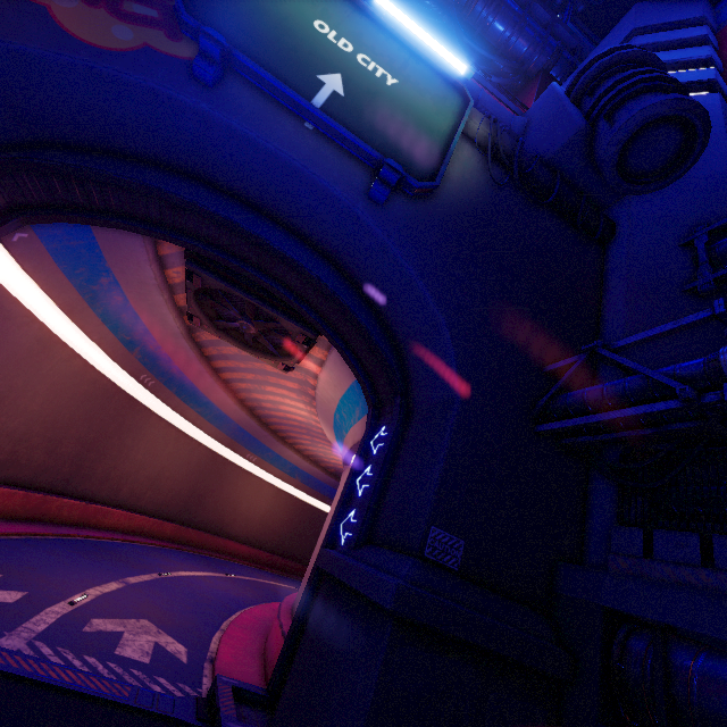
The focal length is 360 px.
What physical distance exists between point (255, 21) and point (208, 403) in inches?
968

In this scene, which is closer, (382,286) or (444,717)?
(444,717)

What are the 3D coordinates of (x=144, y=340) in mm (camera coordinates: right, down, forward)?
(-12135, -1292, 20172)

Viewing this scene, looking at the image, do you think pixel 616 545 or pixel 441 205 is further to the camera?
pixel 441 205

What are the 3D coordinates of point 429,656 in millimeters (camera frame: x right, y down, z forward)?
(1202, 5290, 6574)

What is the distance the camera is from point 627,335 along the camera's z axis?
11.4 meters

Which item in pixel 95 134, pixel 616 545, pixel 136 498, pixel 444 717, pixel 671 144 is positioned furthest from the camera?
pixel 136 498

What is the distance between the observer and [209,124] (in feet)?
30.2

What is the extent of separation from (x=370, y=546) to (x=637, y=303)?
11.4 metres

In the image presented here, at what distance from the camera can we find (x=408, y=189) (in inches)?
396

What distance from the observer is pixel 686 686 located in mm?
6090

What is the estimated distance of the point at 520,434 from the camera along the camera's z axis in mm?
9625

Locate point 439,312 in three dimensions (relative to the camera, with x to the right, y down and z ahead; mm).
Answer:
(2038, -1363, 9805)

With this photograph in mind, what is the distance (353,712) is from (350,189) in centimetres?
1126

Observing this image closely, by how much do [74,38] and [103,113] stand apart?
1.40 m

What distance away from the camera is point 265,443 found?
36.2 metres

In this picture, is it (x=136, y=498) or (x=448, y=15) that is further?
(x=448, y=15)

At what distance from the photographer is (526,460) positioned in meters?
9.43

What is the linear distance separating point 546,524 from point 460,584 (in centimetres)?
304

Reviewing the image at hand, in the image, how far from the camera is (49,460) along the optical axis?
60.9 feet

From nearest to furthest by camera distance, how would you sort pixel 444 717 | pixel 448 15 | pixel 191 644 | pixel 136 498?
pixel 444 717 < pixel 191 644 < pixel 136 498 < pixel 448 15

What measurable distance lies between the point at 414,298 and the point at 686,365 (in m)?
6.14

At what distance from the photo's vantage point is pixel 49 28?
7758mm
